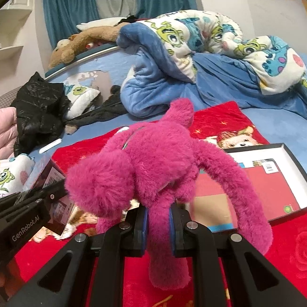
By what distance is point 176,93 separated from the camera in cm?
66.9

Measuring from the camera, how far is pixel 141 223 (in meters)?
0.077

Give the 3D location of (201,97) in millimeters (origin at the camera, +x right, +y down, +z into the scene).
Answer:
(232, -273, 638)

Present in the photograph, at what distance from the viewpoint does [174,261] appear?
0.075 m

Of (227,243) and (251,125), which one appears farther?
(251,125)

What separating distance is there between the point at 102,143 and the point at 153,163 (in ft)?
1.712

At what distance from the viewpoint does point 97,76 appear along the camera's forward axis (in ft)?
3.290

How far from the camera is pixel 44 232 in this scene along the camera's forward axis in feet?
0.863

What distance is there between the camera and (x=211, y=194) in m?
0.276

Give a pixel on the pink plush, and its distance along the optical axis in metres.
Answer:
[153,170], 0.088 metres

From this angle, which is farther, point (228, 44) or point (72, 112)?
point (72, 112)

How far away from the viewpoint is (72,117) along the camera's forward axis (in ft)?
3.055

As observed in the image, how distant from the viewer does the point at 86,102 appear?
97.4cm

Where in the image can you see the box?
[302, 173]

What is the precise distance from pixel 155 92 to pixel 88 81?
2.392 ft

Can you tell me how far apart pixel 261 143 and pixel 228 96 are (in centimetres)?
34.2

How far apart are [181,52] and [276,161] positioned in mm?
601

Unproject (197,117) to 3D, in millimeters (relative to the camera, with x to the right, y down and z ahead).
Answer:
(179, -150, 563)

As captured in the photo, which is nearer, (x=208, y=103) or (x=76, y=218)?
(x=76, y=218)
